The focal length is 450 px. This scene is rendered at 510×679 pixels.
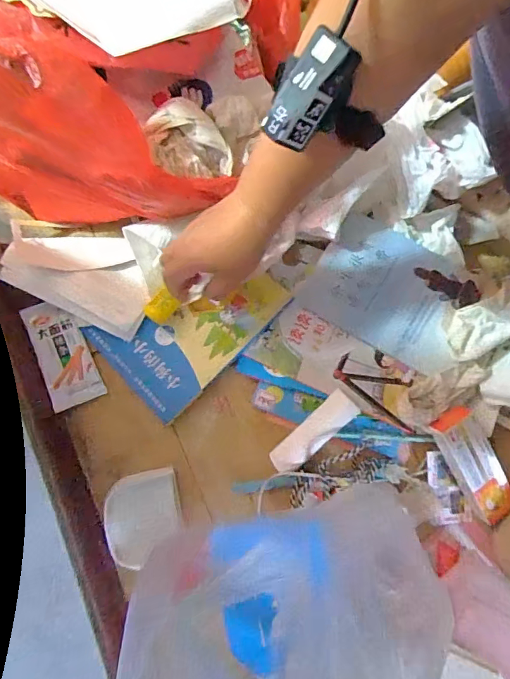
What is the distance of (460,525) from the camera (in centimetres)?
53.4

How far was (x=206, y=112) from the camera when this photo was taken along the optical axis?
45.5 centimetres

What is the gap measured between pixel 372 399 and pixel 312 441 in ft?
0.282

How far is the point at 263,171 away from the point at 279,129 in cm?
7.2

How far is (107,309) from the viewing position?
55.2cm

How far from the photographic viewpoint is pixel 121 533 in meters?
0.494

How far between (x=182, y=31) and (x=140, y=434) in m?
0.430

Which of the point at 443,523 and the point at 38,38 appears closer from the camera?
the point at 38,38

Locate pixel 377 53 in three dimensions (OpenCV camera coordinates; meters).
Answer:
(0.080, -0.188, 0.293)

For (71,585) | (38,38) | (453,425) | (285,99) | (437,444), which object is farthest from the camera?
(437,444)

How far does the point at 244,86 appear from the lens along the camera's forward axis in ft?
1.561

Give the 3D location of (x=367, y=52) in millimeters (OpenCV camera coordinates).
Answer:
(74, -188, 292)

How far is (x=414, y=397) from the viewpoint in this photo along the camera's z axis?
514 millimetres

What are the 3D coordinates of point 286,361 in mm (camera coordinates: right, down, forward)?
(39, 28, 547)

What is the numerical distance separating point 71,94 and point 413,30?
0.940ft

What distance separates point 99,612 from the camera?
0.427 m

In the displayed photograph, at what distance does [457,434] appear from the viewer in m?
0.491

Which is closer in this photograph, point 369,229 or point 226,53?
point 226,53

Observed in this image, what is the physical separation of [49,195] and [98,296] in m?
0.127

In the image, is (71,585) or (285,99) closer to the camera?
(285,99)

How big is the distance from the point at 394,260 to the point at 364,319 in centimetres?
8.4

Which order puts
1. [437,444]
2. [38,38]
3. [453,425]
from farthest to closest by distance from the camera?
[437,444] > [453,425] > [38,38]

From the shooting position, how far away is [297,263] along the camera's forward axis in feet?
1.891
